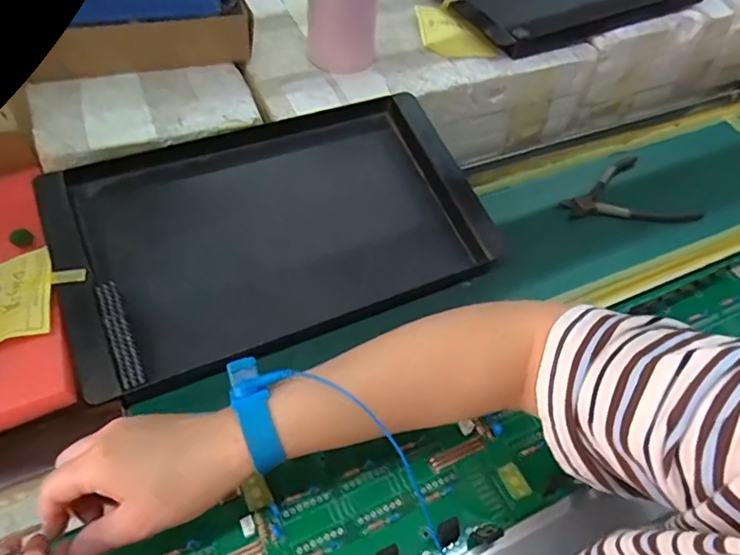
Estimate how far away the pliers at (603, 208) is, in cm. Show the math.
Edge pixels: (559, 207), (703, 213)
True size across the line of sight ≈ 16.2 cm
Size in the image = sqrt((703 - 559)^2 + (213 - 207)^2) = 144 px
Focal length ≈ 530 px
Depth = focal length * true size / size in the image = 530 * 16.2 / 144 = 59.6 cm
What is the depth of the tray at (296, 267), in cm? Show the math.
Edge pixels: (59, 294), (480, 199)
True size across the line of sight ≈ 40.7 cm
Size in the image = sqrt((480 - 59)^2 + (294 - 199)^2) = 432 px
Depth = focal length * true size / size in the image = 530 * 40.7 / 432 = 49.9 cm
